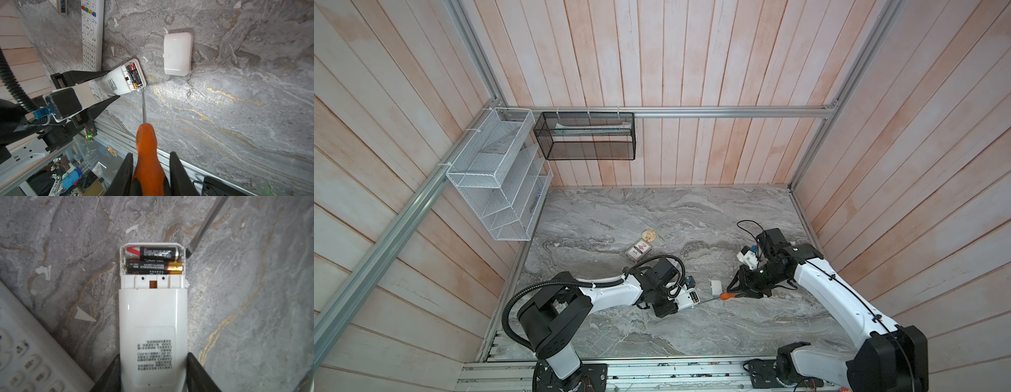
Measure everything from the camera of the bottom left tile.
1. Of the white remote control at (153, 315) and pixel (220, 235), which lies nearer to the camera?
The white remote control at (153, 315).
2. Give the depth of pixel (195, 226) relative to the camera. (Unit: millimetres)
Approximately 100 mm.
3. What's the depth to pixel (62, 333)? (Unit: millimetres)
Approximately 96 mm.
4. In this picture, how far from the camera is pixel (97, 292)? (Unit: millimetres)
Approximately 97 mm.
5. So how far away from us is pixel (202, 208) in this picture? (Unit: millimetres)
Approximately 101 mm.
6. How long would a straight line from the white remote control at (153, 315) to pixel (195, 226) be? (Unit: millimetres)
Approximately 85 mm.
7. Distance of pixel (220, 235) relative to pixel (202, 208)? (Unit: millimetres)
Approximately 29 mm.
